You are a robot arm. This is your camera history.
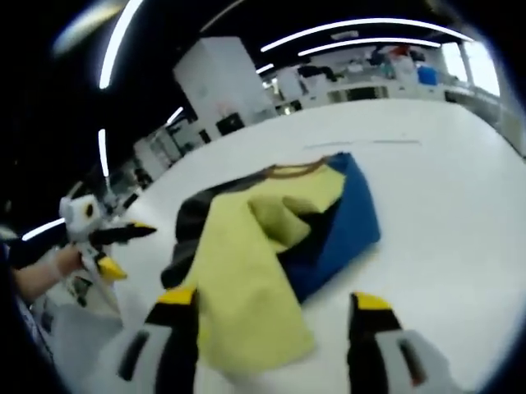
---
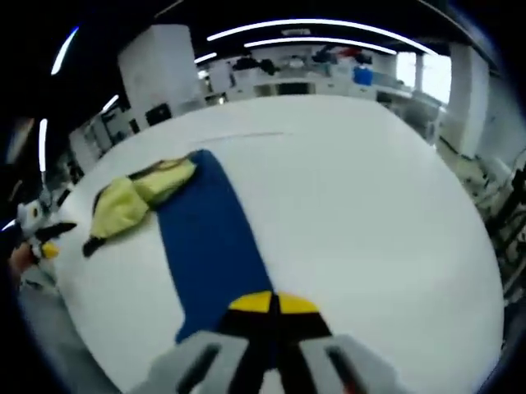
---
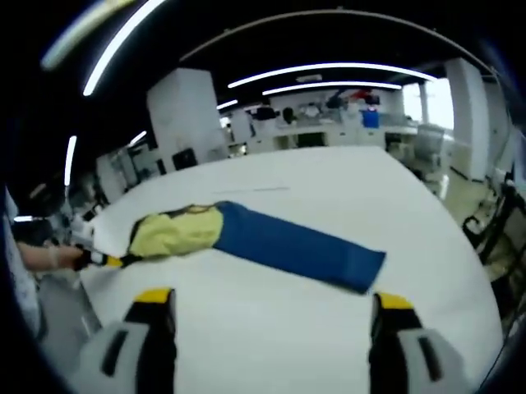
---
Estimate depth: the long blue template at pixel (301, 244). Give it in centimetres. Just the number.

30.3

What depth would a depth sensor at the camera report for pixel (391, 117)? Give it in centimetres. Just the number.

291.5

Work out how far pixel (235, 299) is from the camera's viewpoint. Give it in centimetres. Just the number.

22.7

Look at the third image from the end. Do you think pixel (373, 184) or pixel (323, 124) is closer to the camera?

pixel (373, 184)

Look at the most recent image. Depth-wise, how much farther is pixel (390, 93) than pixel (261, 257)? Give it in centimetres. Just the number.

383.5

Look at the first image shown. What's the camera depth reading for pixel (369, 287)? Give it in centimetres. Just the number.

12.7

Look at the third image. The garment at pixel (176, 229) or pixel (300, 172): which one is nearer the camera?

garment at pixel (176, 229)

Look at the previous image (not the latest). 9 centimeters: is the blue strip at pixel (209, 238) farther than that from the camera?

yes

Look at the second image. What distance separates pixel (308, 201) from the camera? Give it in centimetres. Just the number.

22.9

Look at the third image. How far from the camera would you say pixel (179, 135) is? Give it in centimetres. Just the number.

253.4

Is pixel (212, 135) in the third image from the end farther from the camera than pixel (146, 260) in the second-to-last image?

yes

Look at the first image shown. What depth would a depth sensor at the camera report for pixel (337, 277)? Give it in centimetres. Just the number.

15.0

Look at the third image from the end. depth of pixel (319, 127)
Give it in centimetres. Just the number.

52.5

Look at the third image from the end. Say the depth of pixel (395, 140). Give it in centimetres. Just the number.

28.3

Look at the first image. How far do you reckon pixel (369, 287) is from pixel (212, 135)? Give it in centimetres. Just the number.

336.8

